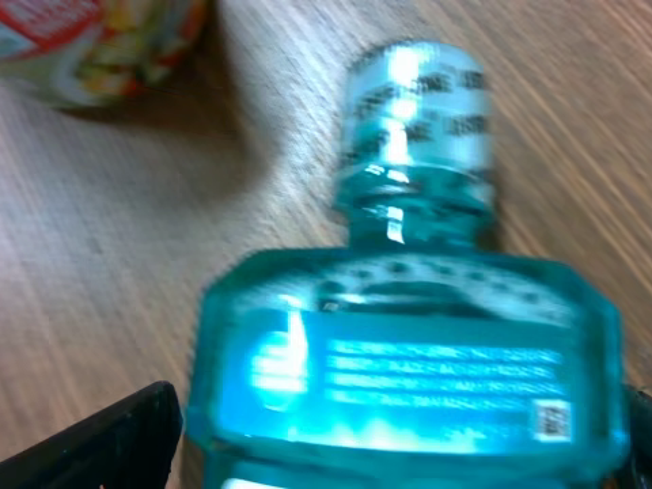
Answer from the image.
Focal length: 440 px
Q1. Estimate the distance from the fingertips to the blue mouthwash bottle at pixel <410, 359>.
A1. 1.1 inches

